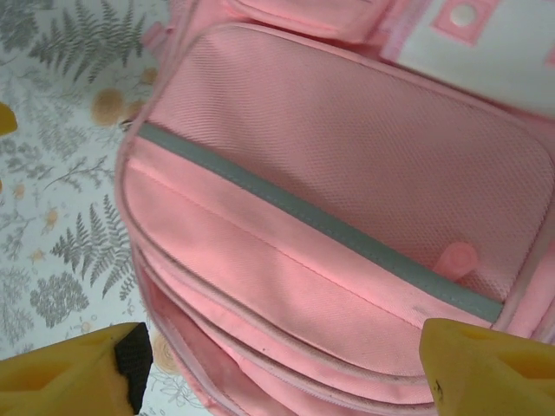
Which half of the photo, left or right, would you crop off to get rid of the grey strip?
right
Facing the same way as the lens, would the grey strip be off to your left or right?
right
